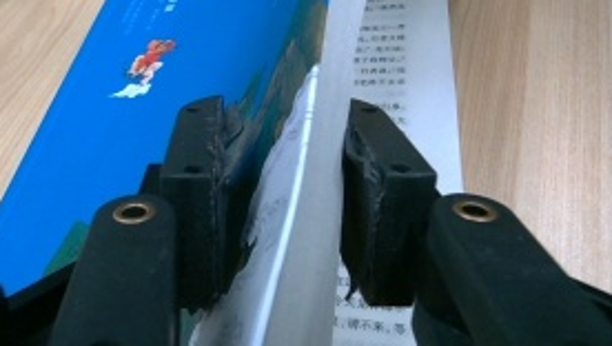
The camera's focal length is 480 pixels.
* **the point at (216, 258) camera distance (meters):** 0.084
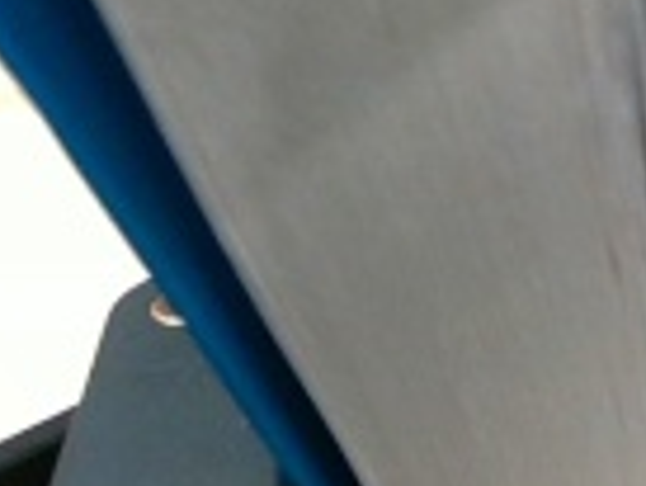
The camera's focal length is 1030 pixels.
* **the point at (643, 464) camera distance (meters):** 0.059
